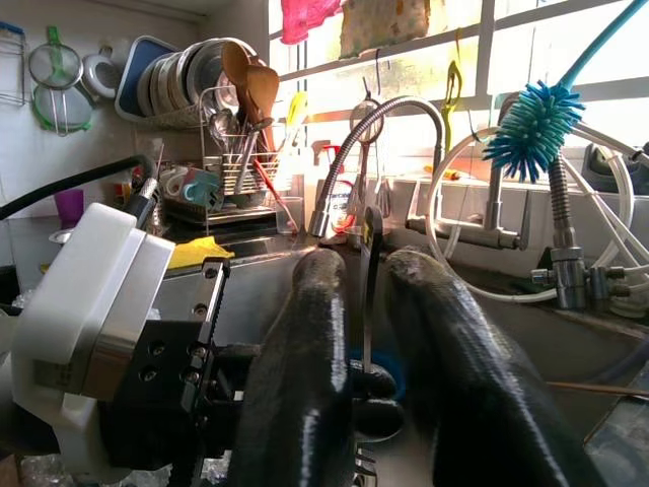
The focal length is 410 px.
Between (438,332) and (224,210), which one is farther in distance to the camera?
(224,210)

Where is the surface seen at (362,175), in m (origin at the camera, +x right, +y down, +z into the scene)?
(0.074, -0.118, 0.750)

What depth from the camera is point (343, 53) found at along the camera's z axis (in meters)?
0.783

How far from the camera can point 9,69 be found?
97.8 cm

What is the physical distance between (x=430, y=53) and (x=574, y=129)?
361 millimetres

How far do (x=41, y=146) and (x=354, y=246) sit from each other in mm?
880

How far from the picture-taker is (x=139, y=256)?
124 mm

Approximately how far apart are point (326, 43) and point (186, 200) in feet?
1.509

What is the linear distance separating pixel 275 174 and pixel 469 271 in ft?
1.596

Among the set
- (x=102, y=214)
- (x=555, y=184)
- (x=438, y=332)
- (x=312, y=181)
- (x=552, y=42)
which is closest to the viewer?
(x=438, y=332)

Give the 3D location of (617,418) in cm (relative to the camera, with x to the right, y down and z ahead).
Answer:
(20.3, 12.4, 27.4)

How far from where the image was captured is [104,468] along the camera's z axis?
5.58 inches

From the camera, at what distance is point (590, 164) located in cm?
51.3

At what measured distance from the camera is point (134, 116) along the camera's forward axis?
3.529 feet

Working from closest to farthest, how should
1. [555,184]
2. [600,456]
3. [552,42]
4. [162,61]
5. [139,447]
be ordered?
[139,447], [600,456], [555,184], [552,42], [162,61]

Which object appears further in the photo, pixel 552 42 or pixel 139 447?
pixel 552 42

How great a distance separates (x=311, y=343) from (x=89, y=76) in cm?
122.9

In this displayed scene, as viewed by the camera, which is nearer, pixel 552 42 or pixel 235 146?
pixel 552 42

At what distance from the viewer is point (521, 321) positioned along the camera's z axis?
498mm

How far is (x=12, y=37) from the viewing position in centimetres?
97.0

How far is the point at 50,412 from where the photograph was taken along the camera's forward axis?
0.385 ft

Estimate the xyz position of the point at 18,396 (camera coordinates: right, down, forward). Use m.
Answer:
(-0.085, 0.044, 0.112)

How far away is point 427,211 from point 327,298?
558 millimetres
